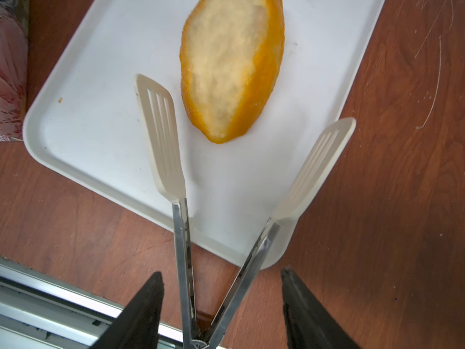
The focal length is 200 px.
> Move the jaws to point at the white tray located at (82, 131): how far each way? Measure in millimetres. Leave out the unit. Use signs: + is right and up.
-140, 35
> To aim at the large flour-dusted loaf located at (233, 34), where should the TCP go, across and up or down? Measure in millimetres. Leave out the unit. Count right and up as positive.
5, 108
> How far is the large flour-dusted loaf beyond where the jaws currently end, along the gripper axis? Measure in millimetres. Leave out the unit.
116
